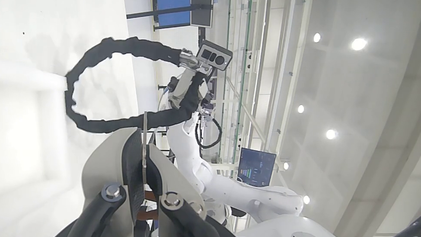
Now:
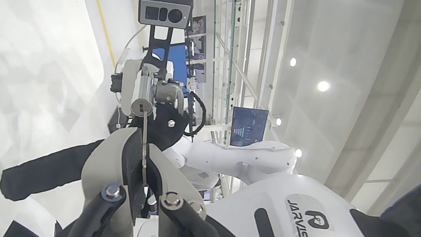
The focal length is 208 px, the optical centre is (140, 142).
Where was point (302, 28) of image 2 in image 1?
[310, 78]
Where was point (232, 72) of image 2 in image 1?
[241, 113]
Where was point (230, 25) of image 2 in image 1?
[240, 71]
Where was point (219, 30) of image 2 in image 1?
[230, 74]
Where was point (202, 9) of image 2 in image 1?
hidden
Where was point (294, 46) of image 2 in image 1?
[302, 93]
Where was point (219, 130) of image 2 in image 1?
[225, 169]
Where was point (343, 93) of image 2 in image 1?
[350, 142]
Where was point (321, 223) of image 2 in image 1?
out of view
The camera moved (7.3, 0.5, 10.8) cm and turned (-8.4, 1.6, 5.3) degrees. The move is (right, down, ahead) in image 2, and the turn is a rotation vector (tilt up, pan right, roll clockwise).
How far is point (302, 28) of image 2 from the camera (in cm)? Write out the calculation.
Match in image 1: (310, 78)
Lens distortion: too large to triangulate
Depth ≈ 391.3 cm
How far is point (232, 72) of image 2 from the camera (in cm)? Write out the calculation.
Match in image 1: (241, 113)
Lens distortion: small
Without the rotation = (241, 113) rotated by (8.4, -1.6, -5.3) degrees = (233, 72)
Disparity in x = 233 - 232 = 1 px, too small to triangulate
Depth ≈ 535.7 cm
